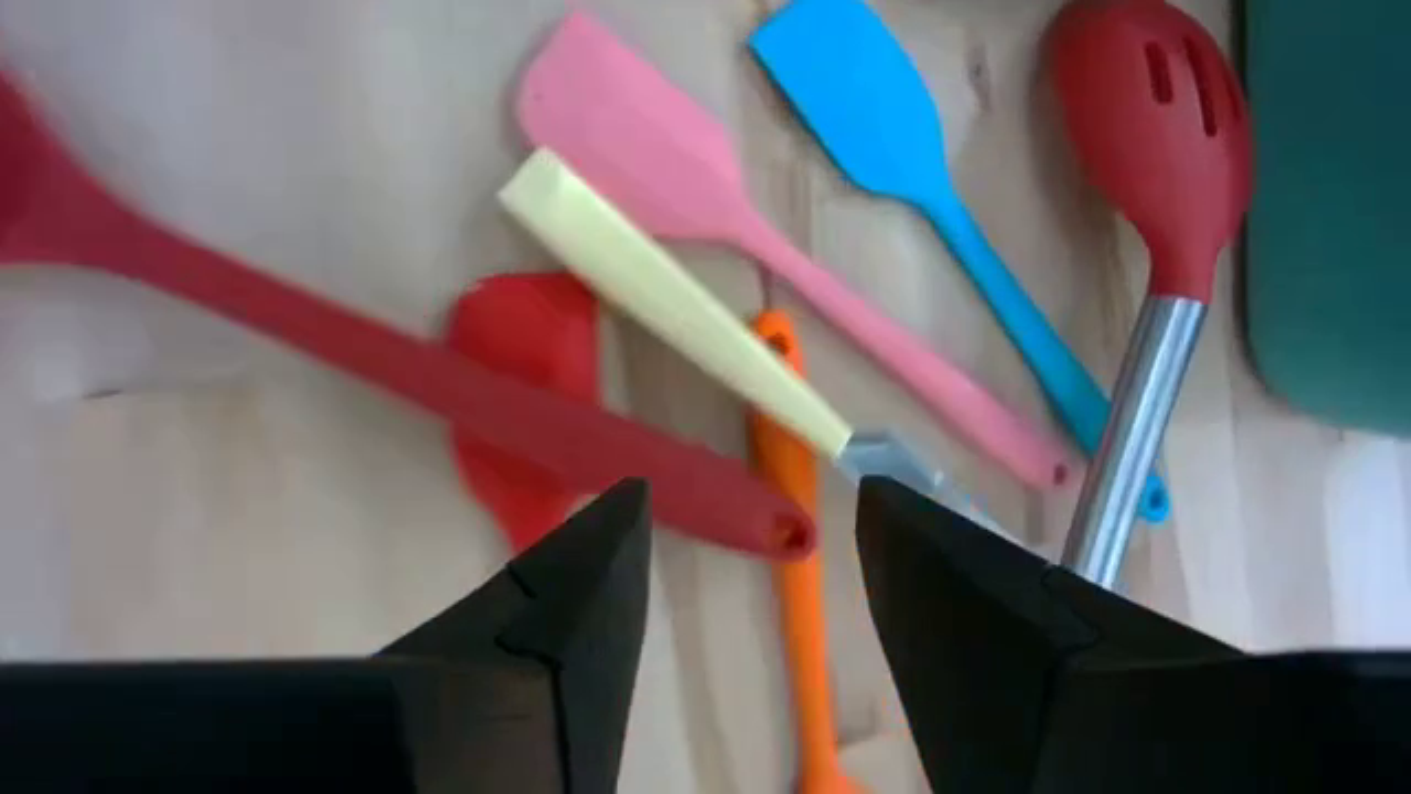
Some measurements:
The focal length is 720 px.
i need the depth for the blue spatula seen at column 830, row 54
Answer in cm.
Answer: Its depth is about 19.9 centimetres.
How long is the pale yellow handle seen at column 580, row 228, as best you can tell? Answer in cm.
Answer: around 11.0 centimetres
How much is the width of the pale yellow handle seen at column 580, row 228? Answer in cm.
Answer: Best guess: 1.7 centimetres.
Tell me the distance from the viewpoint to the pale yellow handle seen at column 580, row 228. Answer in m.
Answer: Maybe 0.177 metres.
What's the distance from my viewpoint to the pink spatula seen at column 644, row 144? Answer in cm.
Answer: Roughly 19.2 centimetres from the viewpoint.
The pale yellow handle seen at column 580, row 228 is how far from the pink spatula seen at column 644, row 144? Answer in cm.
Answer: About 3.3 centimetres apart.
